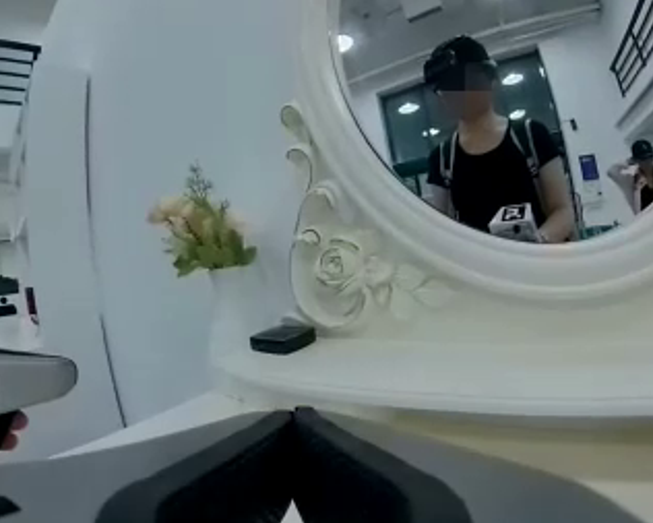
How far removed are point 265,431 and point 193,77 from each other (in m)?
0.72

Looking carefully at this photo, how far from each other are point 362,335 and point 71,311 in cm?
113.5

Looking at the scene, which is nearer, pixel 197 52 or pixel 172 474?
pixel 172 474

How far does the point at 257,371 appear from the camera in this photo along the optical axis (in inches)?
12.48

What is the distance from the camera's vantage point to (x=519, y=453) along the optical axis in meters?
0.24

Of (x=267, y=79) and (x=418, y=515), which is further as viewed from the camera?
(x=267, y=79)

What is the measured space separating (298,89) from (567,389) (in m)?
0.42

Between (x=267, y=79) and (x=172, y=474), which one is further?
(x=267, y=79)

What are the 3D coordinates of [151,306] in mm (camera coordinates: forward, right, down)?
(760, -468, 124)

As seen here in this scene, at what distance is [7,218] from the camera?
2.69 m

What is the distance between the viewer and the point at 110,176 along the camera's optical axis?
87.2 centimetres

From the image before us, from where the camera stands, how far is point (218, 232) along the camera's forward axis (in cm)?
41.5

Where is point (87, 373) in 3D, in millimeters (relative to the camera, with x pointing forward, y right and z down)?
(958, -899, 432)

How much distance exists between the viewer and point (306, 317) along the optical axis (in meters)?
0.41

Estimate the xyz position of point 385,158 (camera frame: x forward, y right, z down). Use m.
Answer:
(0.351, 0.069, -0.119)

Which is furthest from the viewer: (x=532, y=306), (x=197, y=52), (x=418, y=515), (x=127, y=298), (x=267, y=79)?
(x=127, y=298)

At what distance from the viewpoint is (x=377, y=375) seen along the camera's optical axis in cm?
27.3

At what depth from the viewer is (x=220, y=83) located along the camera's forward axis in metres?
0.54

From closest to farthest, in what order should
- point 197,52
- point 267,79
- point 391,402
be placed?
point 391,402
point 267,79
point 197,52

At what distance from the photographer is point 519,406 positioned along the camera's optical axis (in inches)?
7.35

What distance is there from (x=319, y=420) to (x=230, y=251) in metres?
0.37

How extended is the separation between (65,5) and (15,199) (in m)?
1.78

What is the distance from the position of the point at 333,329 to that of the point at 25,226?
1.33 meters
